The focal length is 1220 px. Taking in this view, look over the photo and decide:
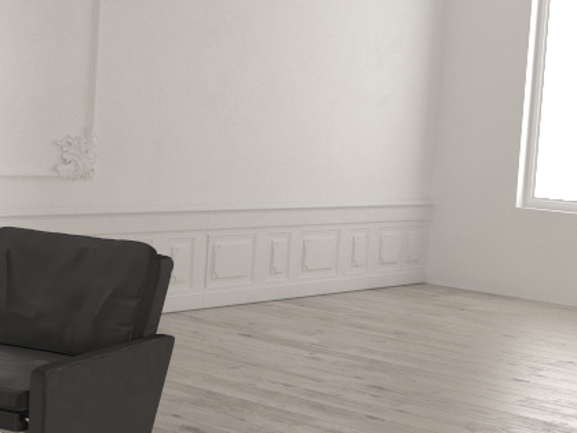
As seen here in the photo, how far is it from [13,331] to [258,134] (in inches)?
195

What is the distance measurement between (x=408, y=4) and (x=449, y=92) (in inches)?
39.9

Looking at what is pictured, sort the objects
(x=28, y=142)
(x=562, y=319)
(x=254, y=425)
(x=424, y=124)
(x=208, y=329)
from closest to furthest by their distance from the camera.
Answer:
(x=254, y=425), (x=28, y=142), (x=208, y=329), (x=562, y=319), (x=424, y=124)

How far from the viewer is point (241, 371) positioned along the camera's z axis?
720 centimetres

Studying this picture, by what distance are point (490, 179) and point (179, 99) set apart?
375 centimetres

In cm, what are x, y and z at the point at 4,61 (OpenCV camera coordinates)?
(-181, -100, 766)

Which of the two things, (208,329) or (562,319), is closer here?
(208,329)

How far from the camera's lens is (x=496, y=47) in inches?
452

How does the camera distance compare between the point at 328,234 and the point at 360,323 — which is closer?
the point at 360,323

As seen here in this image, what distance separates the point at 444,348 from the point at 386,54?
3537mm

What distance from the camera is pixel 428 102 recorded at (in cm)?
1174

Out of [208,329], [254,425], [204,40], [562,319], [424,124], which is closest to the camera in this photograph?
[254,425]

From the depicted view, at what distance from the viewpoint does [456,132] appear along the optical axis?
1176 centimetres

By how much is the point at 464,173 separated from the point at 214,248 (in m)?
3.25

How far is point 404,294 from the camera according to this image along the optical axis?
36.2ft

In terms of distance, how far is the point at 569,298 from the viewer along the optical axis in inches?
438

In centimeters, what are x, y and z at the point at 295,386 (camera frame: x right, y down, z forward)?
(4, 96, 690)

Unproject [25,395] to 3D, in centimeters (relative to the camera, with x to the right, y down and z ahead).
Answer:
(-92, 63, 420)

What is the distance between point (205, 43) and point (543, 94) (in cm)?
370

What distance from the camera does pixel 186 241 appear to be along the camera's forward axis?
30.2 feet

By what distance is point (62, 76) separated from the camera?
26.5 feet

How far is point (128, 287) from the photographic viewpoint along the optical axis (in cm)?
490
